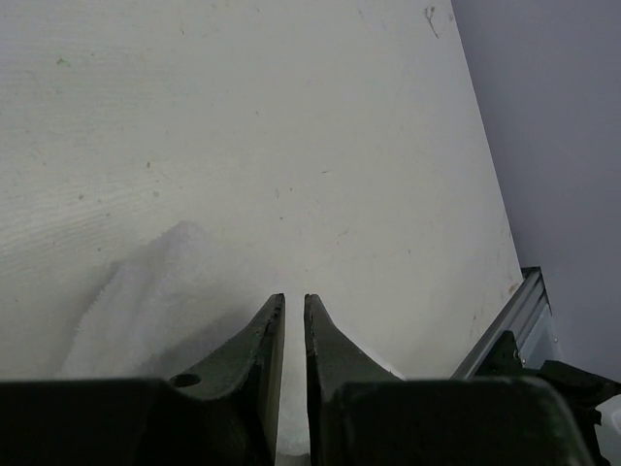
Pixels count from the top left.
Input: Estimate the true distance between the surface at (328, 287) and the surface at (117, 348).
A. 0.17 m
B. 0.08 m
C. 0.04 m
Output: A
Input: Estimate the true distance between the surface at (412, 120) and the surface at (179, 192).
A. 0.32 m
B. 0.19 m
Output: A
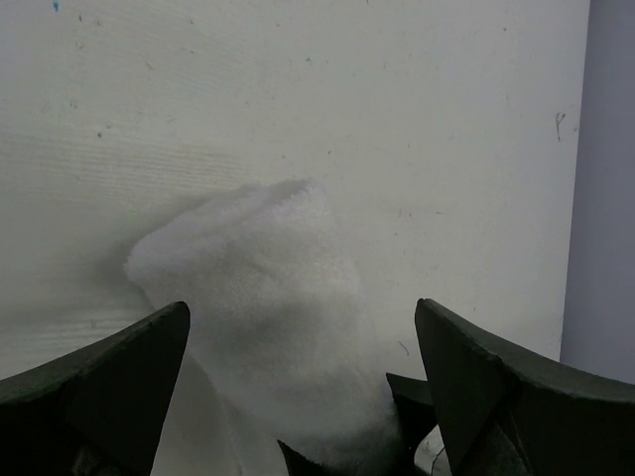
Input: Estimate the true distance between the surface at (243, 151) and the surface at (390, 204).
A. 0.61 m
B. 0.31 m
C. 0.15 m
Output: C
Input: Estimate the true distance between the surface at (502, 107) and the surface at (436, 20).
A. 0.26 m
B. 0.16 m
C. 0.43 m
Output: B
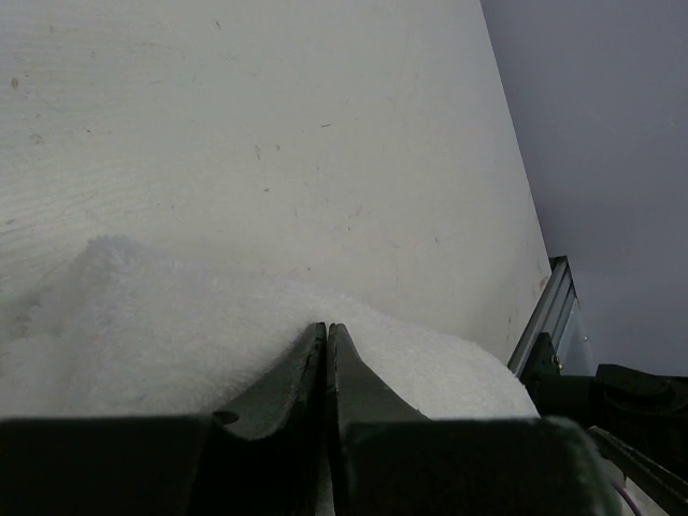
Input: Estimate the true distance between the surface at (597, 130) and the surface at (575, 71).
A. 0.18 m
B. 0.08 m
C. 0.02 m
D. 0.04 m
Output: B
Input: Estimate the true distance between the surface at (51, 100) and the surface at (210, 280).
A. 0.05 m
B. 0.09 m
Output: B
